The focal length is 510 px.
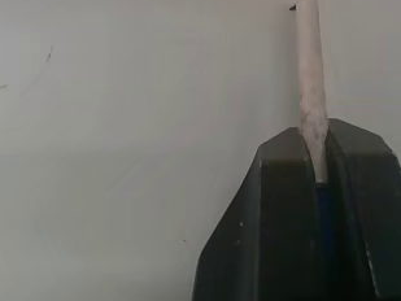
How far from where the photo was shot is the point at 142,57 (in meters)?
0.121

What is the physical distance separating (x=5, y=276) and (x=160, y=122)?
0.041 m

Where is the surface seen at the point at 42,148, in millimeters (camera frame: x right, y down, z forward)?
(-33, -1, 115)

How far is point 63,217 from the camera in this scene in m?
0.107

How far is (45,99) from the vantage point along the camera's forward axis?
12.0 cm

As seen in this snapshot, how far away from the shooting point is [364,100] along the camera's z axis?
10.7 cm

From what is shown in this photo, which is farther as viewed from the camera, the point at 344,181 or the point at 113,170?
the point at 113,170

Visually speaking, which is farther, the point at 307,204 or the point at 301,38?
the point at 301,38

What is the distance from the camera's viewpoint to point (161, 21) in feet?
0.407

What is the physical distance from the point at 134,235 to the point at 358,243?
0.169 feet

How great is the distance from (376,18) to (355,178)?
0.060 m

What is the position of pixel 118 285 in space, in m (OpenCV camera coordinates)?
(-0.015, 0.025, 0.100)

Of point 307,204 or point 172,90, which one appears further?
point 172,90

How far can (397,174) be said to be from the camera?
72mm

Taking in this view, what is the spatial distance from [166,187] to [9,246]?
32 millimetres

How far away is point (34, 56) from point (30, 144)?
2.4cm

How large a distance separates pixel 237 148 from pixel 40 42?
0.057m

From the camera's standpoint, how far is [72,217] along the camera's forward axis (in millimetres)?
107

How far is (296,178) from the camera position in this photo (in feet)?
0.239

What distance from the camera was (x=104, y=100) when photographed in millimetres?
117

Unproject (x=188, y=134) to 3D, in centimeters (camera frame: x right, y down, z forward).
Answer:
(-0.2, -0.4, 11.0)
